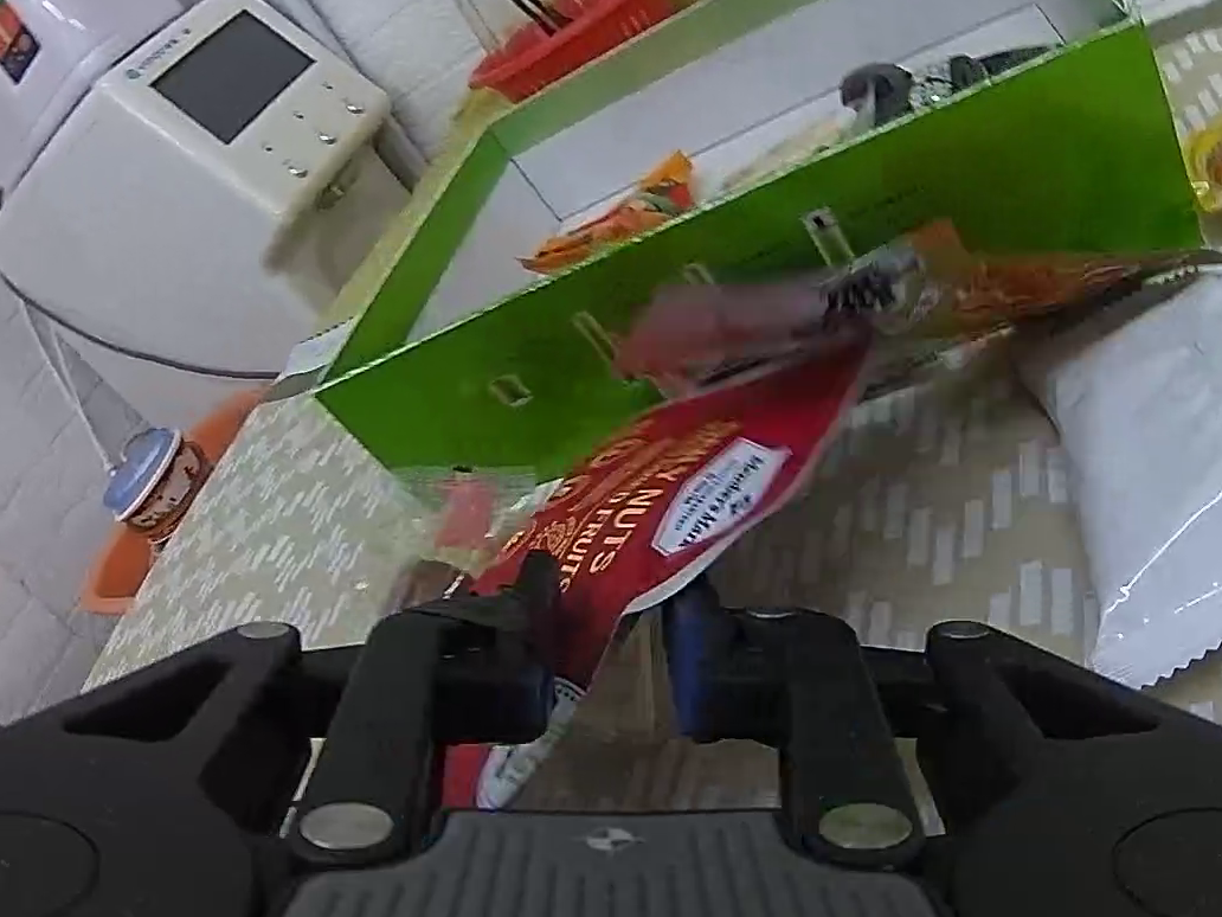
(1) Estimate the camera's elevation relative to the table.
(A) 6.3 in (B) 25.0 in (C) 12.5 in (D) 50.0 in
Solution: A
